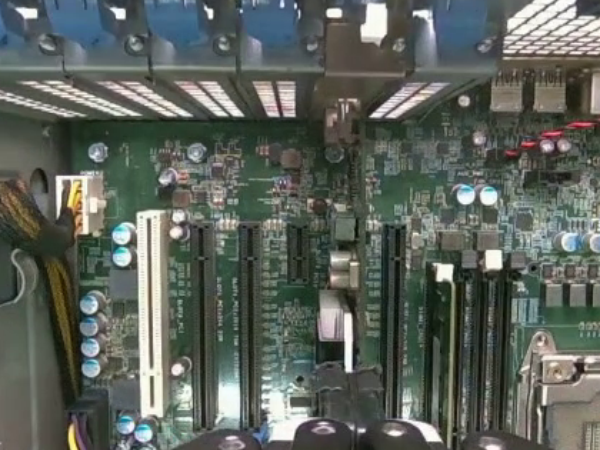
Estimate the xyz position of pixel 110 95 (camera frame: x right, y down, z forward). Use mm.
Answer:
(-56, -39, 169)

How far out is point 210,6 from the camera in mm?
120

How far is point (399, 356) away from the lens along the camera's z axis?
242mm

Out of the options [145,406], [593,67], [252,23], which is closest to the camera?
[252,23]

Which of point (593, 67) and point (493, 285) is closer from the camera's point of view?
point (593, 67)

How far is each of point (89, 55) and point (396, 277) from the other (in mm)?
154

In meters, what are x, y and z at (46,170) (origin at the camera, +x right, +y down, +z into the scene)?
(-0.102, -0.022, 0.228)

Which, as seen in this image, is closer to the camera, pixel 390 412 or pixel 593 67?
pixel 593 67

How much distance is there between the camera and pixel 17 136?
0.672ft

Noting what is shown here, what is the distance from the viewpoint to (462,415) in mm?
246

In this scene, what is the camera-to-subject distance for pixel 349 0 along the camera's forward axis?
0.406 feet

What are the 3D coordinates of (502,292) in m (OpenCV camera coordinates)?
(0.087, 0.029, 0.238)

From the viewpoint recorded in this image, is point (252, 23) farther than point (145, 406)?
No

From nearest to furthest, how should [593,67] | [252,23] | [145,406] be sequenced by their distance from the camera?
[252,23]
[593,67]
[145,406]

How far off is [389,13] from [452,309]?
4.85 inches

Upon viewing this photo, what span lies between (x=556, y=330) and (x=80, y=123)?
0.736 ft

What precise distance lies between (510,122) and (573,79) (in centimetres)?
2.9

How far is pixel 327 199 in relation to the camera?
24.1 cm

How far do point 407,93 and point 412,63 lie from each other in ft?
0.10

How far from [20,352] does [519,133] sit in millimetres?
217

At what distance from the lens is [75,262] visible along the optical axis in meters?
0.24

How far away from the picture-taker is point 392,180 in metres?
0.24

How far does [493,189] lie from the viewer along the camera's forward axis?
0.23 metres
